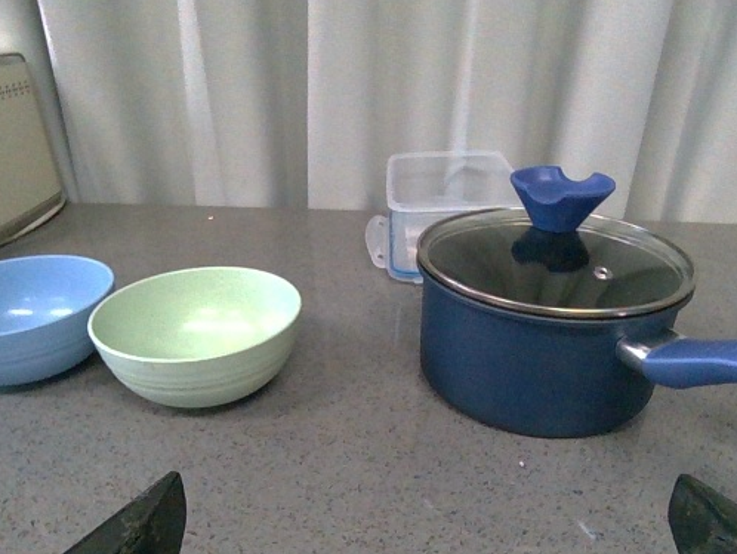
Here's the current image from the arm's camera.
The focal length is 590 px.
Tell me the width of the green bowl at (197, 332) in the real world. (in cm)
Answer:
12.3
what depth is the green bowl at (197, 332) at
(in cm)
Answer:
43.6
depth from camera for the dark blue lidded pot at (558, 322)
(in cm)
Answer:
30.6
